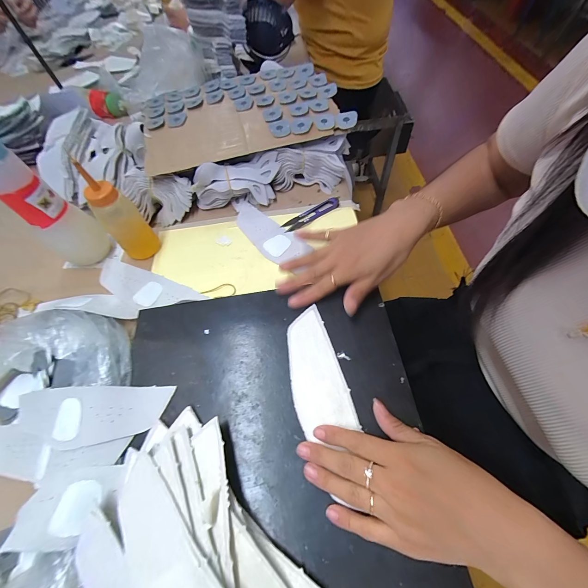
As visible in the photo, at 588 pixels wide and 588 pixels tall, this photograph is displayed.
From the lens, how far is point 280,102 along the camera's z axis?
469 mm

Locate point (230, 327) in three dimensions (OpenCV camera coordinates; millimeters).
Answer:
(-76, 40, 329)

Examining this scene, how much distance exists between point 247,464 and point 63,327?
0.869 ft

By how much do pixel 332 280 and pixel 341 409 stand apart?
141 millimetres

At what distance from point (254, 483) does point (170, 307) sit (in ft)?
0.725

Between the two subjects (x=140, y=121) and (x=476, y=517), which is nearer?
(x=476, y=517)

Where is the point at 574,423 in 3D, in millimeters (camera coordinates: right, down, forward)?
(209, 97, 204)

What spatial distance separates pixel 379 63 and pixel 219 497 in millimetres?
1147

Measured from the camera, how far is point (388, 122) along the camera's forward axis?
1009 millimetres

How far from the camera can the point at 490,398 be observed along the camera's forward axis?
0.339m

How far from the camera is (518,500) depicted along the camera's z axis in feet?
0.642

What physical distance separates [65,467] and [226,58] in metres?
0.767

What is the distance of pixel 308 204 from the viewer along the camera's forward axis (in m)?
0.449

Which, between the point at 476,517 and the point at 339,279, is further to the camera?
the point at 339,279

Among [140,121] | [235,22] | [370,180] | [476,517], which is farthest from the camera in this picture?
[370,180]

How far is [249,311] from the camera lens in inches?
13.26

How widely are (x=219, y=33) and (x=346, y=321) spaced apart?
67.5 centimetres

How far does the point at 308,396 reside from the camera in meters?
0.285

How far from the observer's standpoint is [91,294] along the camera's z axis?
0.392 metres

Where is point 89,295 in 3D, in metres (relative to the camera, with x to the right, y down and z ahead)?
(-0.293, 0.002, 0.393)

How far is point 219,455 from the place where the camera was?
246mm

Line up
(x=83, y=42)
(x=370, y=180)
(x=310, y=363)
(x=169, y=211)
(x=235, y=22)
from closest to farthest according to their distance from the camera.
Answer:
1. (x=310, y=363)
2. (x=169, y=211)
3. (x=235, y=22)
4. (x=83, y=42)
5. (x=370, y=180)
